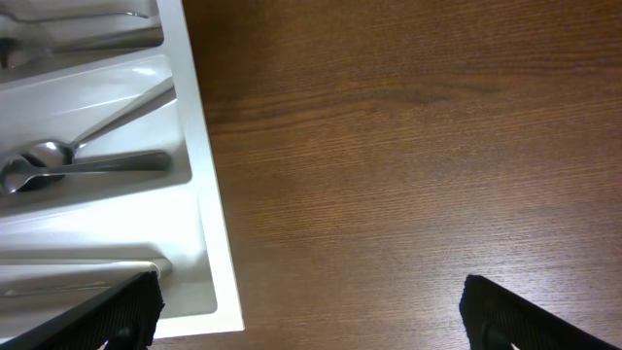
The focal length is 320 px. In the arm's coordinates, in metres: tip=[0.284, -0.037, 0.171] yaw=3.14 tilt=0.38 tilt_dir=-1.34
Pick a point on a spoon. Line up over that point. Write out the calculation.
Spoon: pixel (17, 170)
Spot straight below the gripper: (328, 201)
Error right in the image ≈ -0.293 m
Error up in the image ≈ 0.025 m
Image right, in the arm's axes = (cos(yaw), sin(yaw)) = (cos(3.14), sin(3.14)) = (-1.000, 0.002)
Image up, in the arm's axes = (-sin(yaw), cos(yaw)) = (-0.002, -1.000)
Move = error right × image right + error up × image up = -0.293 × (-1.000, 0.002) + 0.025 × (-0.002, -1.000) = (0.293, -0.026) m
Goal = tip + move = (0.284, -0.037) + (0.293, -0.026) = (0.577, -0.063) m
Distance to move = √(0.293² + (-0.026)²) = 0.294 m
Already lined up (within 0.02 m)? 0.294 ≥ 0.02, so no
